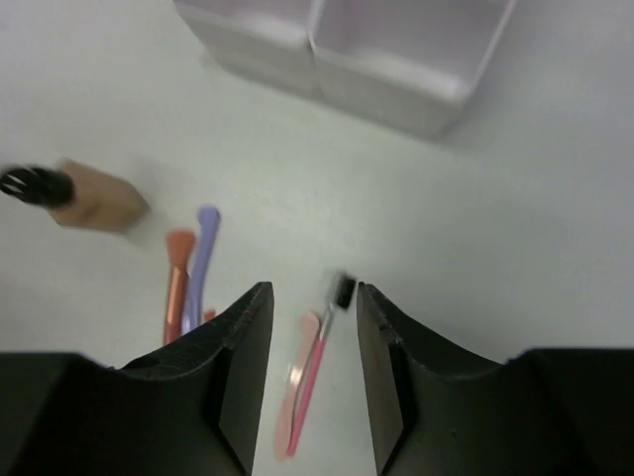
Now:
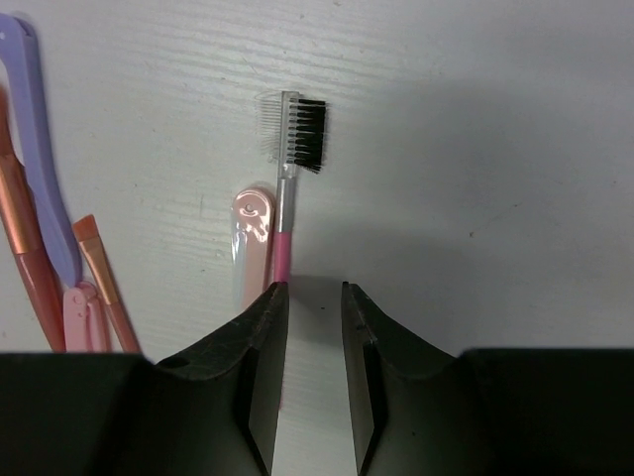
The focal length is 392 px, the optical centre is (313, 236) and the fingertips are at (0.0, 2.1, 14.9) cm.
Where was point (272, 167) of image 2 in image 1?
[323, 304]
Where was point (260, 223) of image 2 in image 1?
[310, 331]
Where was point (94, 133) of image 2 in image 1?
[232, 267]
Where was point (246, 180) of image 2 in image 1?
[307, 308]
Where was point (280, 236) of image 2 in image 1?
[320, 341]
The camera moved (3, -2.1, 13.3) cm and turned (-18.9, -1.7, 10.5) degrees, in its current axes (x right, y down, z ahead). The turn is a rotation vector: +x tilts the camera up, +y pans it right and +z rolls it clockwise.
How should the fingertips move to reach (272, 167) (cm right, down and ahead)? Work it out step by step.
Match in image 1: (323, 304)
Lens distortion: small
Corrected for the turn = (323, 304) rotated by (18.9, 1.7, -10.5) degrees = (335, 170)
Parallax in x = 335 - 272 = 63 px
Pixels from centre = 335 - 313 = 22 px
Depth = (focal length * move right - pixels from centre * move ahead) / parallax = (392 * 3 - 22 * 13.3) / 63 = (1176 - 292.6) / 63 = 883.4 / 63 = 14.0 cm
Right of the camera = (x - centre x) * depth / focal length = (272 - 313) * 14.0 / 392 = -1.5 cm
Down from the camera = (y - centre y) * depth / focal length = (167 - 236) * 14.0 / 392 = -2.5 cm
From the fingertips = (right, down, depth) - fingertips = (-1.5, -2.5, 14.0) - (0.0, 2.1, 14.9) = (-1.5, -4.6, -0.9) cm
Between the fingers? no
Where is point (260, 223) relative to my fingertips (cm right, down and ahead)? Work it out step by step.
Match in image 1: (310, 331)
Lens distortion: small
Corrected for the turn = (310, 331) rotated by (18.9, 1.7, -10.5) degrees = (327, 198)
Parallax in x = 327 - 260 = 67 px
Pixels from centre = 327 - 313 = 14 px
Depth = (focal length * move right - pixels from centre * move ahead) / parallax = (392 * 3 - 14 * 13.3) / 67 = (1176 - 186.2) / 67 = 989.8 / 67 = 14.8 cm
Right of the camera = (x - centre x) * depth / focal length = (260 - 313) * 14.8 / 392 = -2.0 cm
Down from the camera = (y - centre y) * depth / focal length = (223 - 236) * 14.8 / 392 = -0.5 cm
From the fingertips = (right, down, depth) - fingertips = (-2.0, -0.5, 14.8) - (0.0, 2.1, 14.9) = (-2.0, -2.6, -0.1) cm
Between the fingers? no
